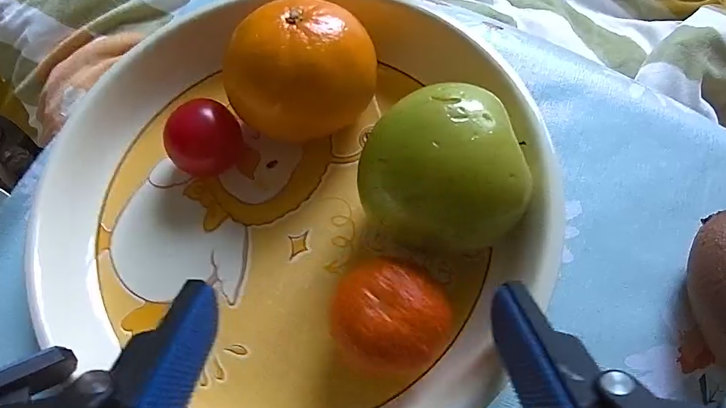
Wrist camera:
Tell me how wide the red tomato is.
Maybe 30 mm.

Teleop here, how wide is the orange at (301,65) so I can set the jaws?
roughly 56 mm

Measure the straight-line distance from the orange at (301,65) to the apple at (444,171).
Looks like 62 mm.

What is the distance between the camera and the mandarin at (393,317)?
Estimated at 121 mm.

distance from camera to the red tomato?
170 mm from the camera.

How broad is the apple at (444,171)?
Probably around 51 mm.

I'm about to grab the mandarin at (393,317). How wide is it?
That'd be about 34 mm.

